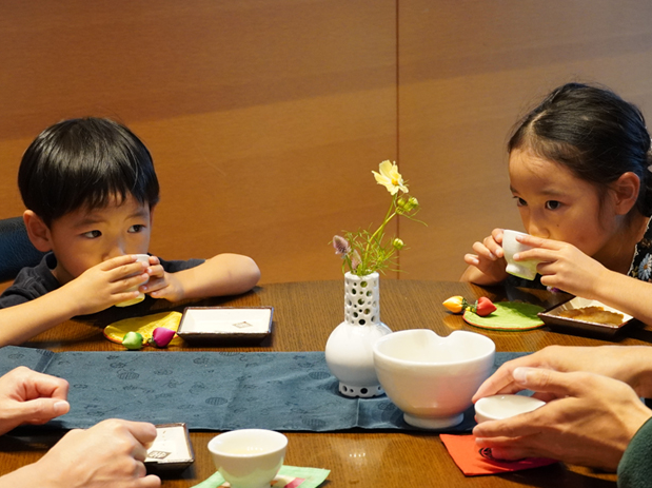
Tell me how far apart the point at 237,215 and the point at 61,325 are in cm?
149

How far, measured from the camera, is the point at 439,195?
345 cm

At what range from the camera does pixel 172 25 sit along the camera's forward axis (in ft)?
9.24

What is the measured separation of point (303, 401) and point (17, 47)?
1.83 meters

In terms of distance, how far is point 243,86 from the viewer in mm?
2974

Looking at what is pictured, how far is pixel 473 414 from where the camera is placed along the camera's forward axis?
1.19 meters

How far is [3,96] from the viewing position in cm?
263

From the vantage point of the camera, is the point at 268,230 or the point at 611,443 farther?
the point at 268,230

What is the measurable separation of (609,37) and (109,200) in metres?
2.62

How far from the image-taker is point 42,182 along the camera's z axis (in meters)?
1.73

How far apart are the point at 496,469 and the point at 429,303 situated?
2.15 feet

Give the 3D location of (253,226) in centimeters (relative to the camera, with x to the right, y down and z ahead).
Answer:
(-26, -6, 312)

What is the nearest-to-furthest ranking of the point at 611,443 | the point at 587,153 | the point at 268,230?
the point at 611,443 < the point at 587,153 < the point at 268,230

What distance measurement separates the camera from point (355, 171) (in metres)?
3.26

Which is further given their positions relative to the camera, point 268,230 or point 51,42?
point 268,230

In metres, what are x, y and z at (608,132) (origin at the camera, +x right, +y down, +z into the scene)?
(0.57, -0.23, 1.76)

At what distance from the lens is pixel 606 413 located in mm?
1008

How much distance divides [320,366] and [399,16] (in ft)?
6.92

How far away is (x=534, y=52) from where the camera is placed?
11.4ft

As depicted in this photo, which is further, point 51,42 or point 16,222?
point 51,42

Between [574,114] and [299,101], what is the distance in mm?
1446

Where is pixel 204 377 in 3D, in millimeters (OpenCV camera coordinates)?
(-183, 203, 1335)

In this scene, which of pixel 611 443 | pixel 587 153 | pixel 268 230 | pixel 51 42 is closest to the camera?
pixel 611 443
